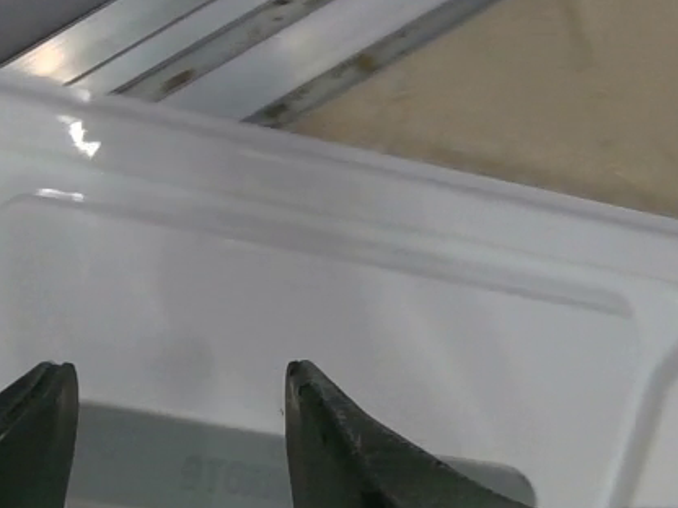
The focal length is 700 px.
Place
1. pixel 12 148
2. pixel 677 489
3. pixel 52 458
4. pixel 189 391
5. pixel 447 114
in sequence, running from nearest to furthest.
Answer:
pixel 52 458 < pixel 12 148 < pixel 189 391 < pixel 447 114 < pixel 677 489

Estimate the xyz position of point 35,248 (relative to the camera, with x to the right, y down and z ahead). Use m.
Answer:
(-0.088, -0.002, 0.191)

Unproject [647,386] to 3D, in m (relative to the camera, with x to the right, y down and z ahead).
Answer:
(0.102, 0.045, 0.255)

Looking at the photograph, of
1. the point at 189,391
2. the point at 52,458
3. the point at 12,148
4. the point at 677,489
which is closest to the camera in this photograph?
the point at 52,458

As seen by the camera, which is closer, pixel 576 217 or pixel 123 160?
pixel 123 160

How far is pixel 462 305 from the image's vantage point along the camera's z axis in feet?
0.756

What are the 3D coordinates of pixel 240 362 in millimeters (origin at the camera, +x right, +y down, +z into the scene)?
(-31, 33, 213)

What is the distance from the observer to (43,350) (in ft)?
0.644

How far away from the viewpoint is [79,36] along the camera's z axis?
8.20 inches

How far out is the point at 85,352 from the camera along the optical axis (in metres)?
0.200

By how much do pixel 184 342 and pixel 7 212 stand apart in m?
0.065

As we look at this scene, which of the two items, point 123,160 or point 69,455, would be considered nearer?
point 69,455

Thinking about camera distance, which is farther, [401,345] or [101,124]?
[401,345]

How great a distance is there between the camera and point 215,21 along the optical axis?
221 mm

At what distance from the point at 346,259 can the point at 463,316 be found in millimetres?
43

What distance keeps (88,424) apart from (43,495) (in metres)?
0.098

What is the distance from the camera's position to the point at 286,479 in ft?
0.733

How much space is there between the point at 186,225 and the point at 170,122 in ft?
0.099

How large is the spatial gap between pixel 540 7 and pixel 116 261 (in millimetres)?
157

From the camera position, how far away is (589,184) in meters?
0.252

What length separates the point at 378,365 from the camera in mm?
226

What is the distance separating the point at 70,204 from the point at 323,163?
75 mm

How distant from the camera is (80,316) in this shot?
197 millimetres
